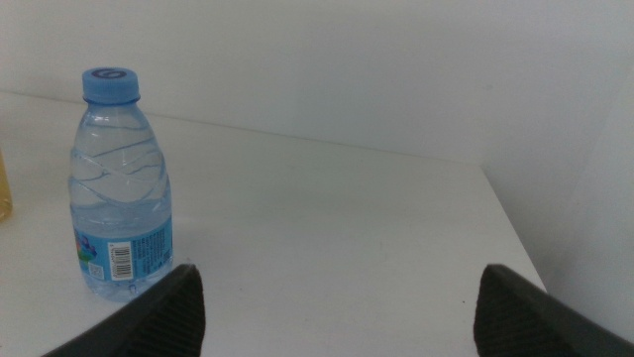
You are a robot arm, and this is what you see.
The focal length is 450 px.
Operator: How much deeper does the spot at [186, 240] sit in the image than the spot at [136, 206]?
a) 109 millimetres b) 64 millimetres
Robot: a
Operator: How far is the spot at [153, 77] from me, looking through this camera?
a) 626 millimetres b) 428 millimetres
Robot: a
Operator: Distance from camera: which is greater, the spot at [574, 304] or the spot at [448, 233]?
a) the spot at [574, 304] b) the spot at [448, 233]
Robot: a
